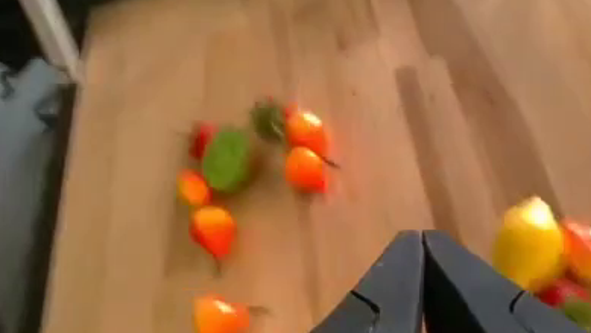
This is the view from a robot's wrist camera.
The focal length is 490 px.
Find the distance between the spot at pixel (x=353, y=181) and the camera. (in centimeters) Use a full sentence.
In this image, the depth of the spot at pixel (x=353, y=181) is roughly 37.9cm.

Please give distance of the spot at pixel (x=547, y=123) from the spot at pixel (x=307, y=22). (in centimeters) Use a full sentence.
A straight line from the spot at pixel (x=547, y=123) to the spot at pixel (x=307, y=22) would be 24.8cm long.

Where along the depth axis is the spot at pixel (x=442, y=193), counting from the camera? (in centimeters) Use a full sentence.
Along the camera's viewing axis, the spot at pixel (x=442, y=193) is 34.7cm out.

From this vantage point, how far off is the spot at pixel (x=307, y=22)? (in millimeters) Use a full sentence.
Looking through the camera, the spot at pixel (x=307, y=22) is about 480mm away.

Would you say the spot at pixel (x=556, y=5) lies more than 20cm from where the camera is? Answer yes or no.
yes

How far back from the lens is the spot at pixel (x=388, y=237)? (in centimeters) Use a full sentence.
From the viewpoint of this photo, the spot at pixel (x=388, y=237) is 34.7cm away.

